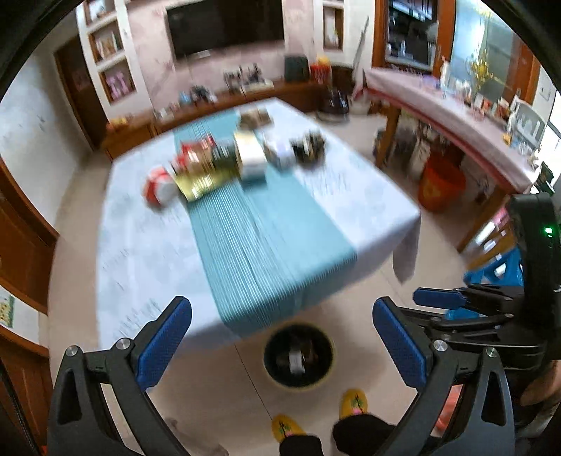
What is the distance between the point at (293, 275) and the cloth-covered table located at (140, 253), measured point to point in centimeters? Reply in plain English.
Just about 28 cm.
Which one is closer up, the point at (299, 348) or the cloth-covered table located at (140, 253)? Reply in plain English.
Pretty sure it's the cloth-covered table located at (140, 253).
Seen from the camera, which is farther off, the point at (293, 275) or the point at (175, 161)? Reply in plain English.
Farther: the point at (175, 161)
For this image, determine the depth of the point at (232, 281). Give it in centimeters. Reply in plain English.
30 cm.
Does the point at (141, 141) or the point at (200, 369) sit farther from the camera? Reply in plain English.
The farther one is the point at (141, 141).
